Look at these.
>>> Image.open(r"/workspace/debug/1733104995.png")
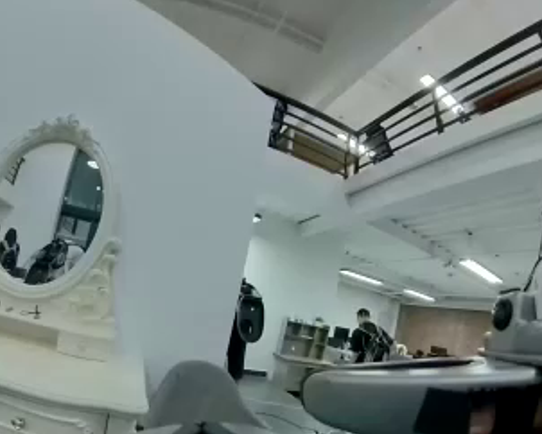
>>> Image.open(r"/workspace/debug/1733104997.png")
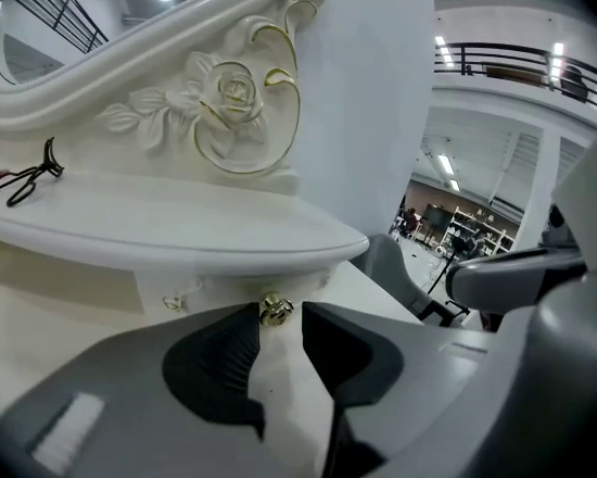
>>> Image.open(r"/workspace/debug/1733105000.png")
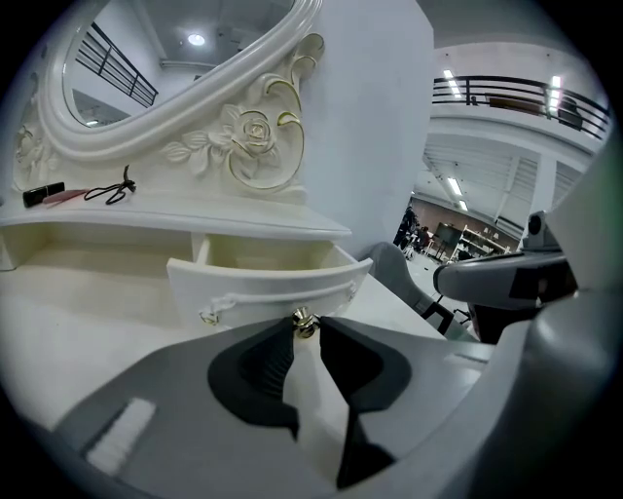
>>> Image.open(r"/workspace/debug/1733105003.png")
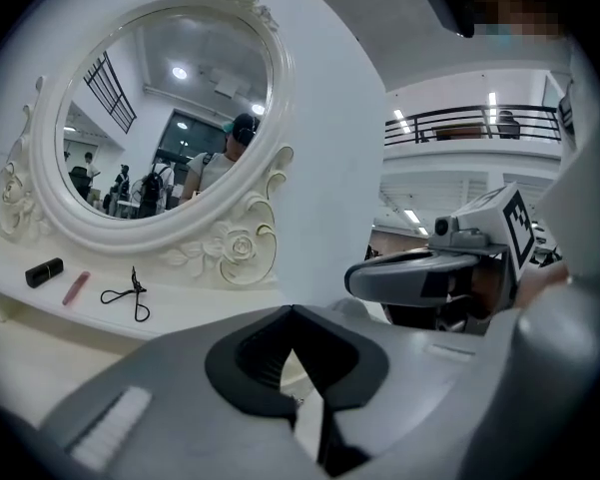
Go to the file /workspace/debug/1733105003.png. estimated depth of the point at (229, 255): 0.25 meters
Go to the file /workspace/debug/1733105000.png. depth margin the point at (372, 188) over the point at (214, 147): 0.22 meters
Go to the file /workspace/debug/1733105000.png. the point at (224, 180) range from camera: 0.19 meters
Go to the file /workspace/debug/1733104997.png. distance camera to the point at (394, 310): 0.22 meters
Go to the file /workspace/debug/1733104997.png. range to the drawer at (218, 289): 0.10 meters
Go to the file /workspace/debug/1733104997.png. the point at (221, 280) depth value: 0.10 meters
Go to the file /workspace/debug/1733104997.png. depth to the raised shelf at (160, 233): 0.06 meters
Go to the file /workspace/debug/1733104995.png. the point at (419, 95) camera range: 3.24 meters
